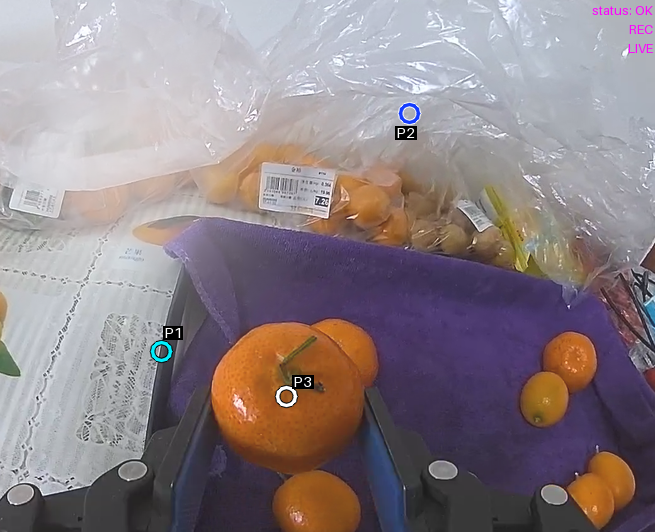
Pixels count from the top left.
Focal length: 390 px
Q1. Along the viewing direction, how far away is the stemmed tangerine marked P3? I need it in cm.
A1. Approx. 9.1 cm

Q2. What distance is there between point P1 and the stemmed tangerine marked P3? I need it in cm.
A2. Approx. 7.9 cm

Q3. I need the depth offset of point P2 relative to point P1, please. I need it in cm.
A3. Approx. 9.4 cm

